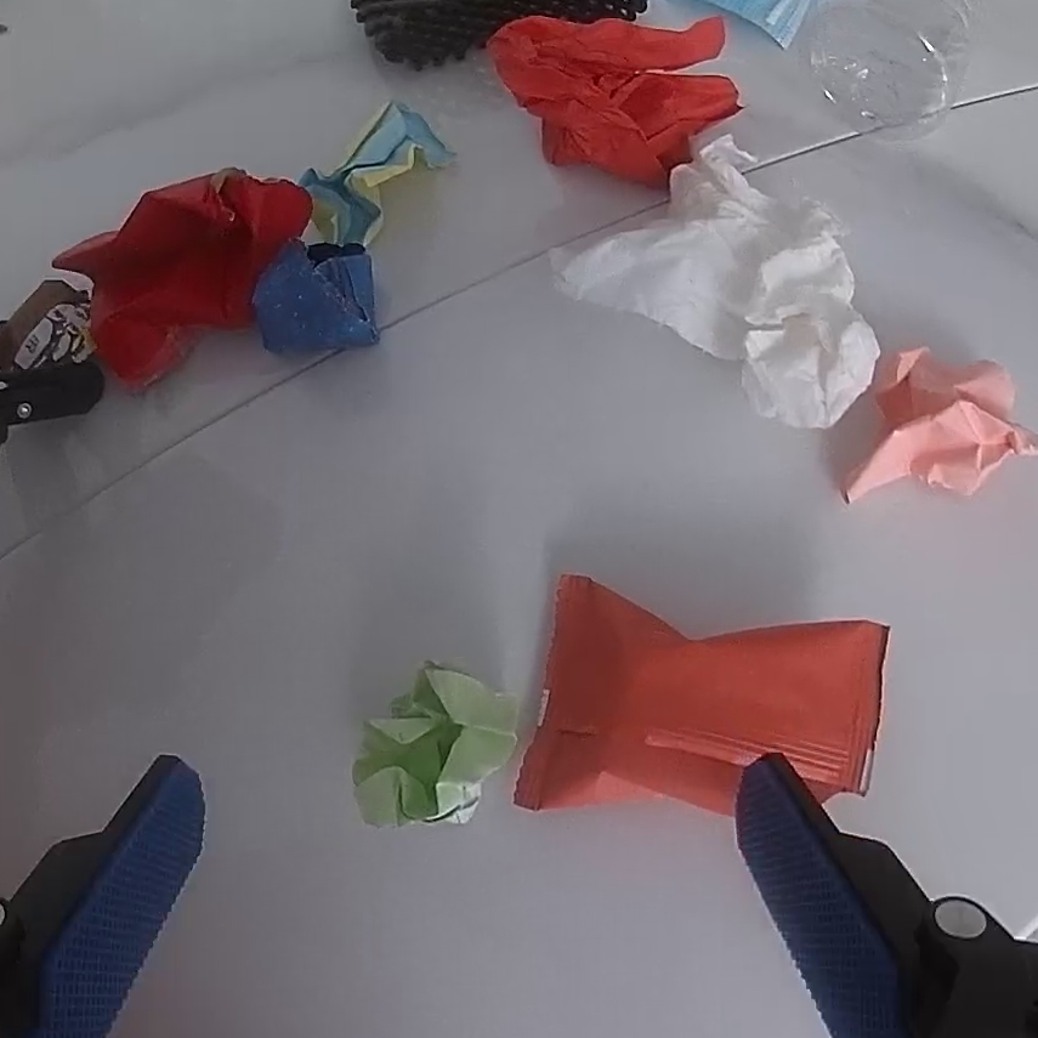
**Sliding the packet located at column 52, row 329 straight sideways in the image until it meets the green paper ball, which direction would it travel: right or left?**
Right.

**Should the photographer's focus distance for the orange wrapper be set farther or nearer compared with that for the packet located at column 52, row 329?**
Nearer.

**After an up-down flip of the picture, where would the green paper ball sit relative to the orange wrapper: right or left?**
Left.

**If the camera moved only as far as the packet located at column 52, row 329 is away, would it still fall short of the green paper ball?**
No.

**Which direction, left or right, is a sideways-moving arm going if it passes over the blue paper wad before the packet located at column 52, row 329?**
Left.

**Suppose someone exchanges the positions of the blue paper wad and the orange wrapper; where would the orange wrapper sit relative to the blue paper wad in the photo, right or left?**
Left.

